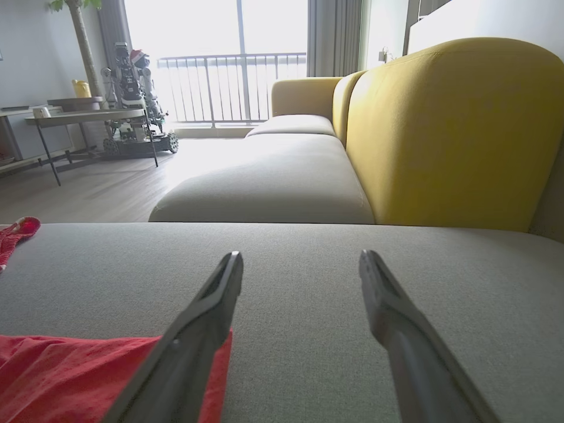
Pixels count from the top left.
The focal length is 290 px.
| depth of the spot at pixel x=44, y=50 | 2.535 m |
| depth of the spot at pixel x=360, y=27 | 2.879 m |
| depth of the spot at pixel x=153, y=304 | 0.317 m |
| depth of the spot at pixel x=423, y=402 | 0.059 m |
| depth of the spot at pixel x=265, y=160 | 0.984 m |
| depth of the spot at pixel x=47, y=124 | 1.931 m |
